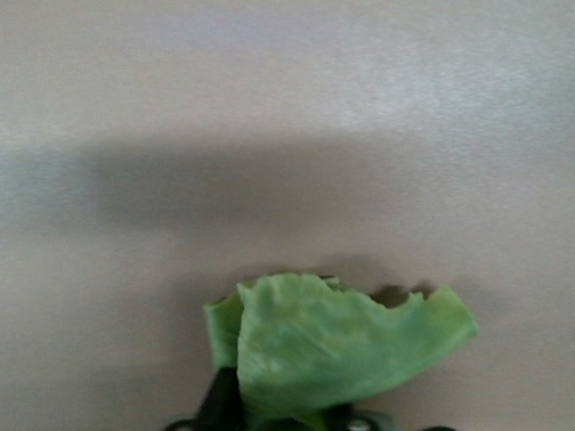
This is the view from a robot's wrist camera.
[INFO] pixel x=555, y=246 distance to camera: 13.8 cm
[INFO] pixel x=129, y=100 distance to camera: 14.2 cm
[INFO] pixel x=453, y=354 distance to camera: 14.6 cm
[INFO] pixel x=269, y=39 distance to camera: 13.6 cm
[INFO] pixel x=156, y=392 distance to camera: 15.8 cm
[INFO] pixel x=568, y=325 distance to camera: 14.1 cm
